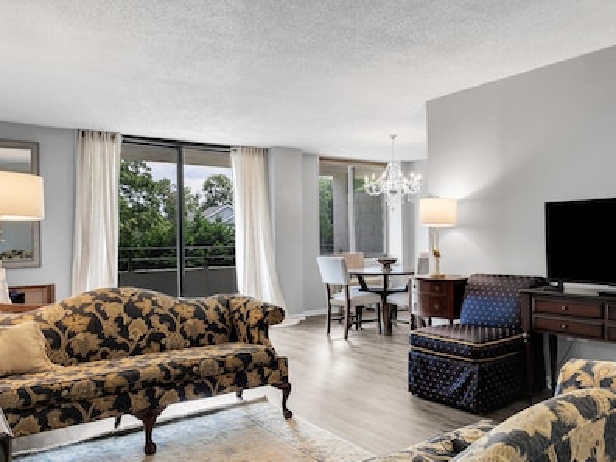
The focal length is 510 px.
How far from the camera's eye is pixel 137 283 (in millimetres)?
7256

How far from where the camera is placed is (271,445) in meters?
3.06

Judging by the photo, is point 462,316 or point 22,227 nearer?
point 462,316

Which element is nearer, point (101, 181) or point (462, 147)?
point (462, 147)

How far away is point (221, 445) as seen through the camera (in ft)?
10.2

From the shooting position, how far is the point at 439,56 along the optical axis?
3799mm

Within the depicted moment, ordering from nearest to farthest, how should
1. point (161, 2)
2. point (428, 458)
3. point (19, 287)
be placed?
point (428, 458), point (161, 2), point (19, 287)

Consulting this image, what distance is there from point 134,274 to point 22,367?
4.19 metres

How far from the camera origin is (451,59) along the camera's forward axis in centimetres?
386

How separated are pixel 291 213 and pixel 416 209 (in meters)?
2.45

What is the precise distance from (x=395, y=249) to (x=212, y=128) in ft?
13.8

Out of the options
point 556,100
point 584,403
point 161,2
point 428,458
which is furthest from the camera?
point 556,100

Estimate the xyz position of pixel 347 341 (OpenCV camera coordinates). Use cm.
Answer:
(49, 131, 596)

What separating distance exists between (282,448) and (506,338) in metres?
1.79

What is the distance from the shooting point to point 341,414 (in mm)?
3505

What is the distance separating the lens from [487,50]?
364 cm

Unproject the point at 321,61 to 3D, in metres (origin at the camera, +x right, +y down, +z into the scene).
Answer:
(0.12, -1.31, 3.97)

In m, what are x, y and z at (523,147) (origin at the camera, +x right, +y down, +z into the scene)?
(1.84, -0.72, 4.14)

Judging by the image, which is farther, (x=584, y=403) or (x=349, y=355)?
(x=349, y=355)

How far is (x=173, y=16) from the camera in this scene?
3.24 m

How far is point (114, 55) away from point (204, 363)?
2.34 m

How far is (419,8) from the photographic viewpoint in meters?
3.01

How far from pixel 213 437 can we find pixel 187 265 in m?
4.43
